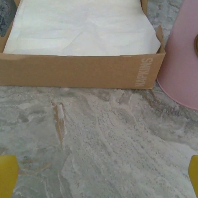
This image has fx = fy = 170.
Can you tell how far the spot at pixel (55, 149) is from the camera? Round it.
Looks like 7 inches.
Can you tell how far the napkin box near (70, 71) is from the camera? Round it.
Looks like 8 inches.
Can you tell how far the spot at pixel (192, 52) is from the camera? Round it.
Looks like 6 inches.
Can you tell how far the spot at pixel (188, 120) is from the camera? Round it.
Looks like 8 inches.
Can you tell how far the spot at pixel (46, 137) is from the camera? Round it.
Looks like 7 inches.
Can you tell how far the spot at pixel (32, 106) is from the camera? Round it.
Looks like 8 inches.
